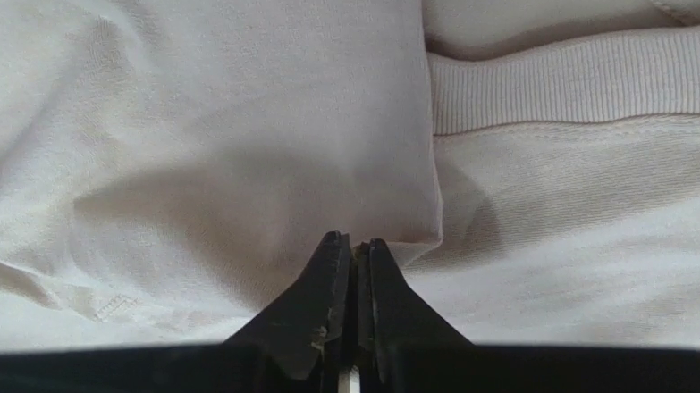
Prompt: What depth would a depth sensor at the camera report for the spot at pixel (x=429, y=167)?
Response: 146mm

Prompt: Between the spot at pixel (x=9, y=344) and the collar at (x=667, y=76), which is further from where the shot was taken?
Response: the spot at pixel (x=9, y=344)

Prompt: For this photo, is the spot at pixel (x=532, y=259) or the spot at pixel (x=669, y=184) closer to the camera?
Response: the spot at pixel (x=669, y=184)

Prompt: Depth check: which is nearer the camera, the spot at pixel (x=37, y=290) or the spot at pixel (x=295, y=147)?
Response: the spot at pixel (x=295, y=147)

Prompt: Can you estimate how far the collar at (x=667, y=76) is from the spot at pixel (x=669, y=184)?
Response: 32mm

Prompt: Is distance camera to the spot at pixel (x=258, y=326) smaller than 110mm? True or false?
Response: true

